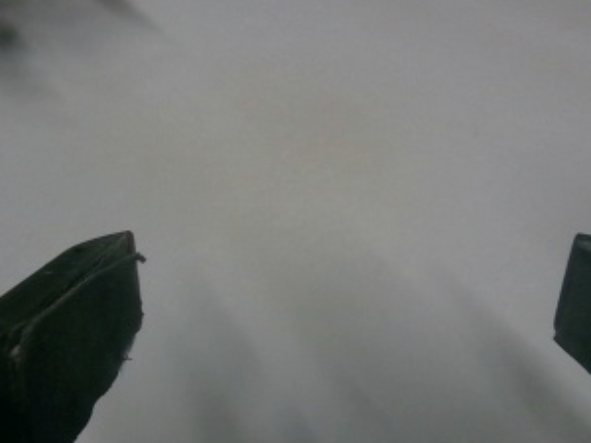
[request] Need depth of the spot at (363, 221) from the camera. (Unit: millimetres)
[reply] around 191 mm
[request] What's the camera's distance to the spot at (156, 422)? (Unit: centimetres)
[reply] around 13.4 cm
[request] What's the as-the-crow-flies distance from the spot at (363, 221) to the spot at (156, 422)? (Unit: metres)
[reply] around 0.113 m
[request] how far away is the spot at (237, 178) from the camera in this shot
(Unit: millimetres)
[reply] around 210 mm
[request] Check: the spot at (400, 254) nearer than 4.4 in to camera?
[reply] no
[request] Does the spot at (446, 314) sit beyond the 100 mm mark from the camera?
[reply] yes
